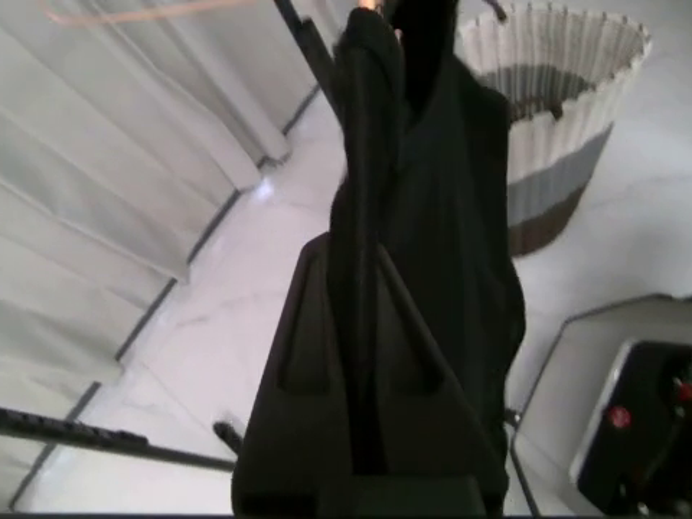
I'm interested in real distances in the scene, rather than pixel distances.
The direct distance between pixel (100, 414) and pixel (157, 218) works out to 0.66 m.
The camera is separated from pixel (166, 472) by 1.26 m.
In the real scene, pixel (166, 472) and pixel (622, 189) are separated by 1.39 m, point to point.
The range offset of pixel (157, 218) beyond pixel (622, 189) is 0.27 m.
